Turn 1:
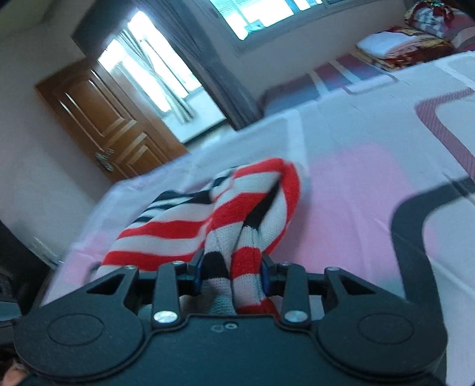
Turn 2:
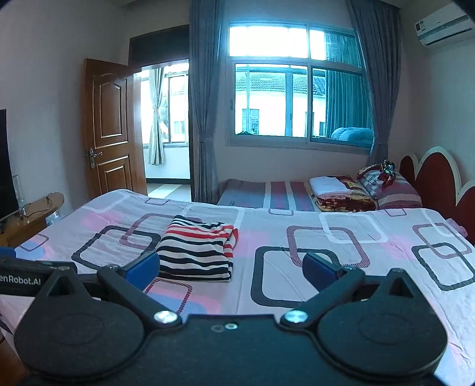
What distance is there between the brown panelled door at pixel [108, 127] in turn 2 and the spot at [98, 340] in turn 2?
about 2.42 metres

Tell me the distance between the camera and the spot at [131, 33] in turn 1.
about 2.55 metres

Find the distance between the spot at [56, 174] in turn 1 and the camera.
about 1.35 metres

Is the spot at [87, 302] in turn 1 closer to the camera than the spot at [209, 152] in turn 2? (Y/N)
Y

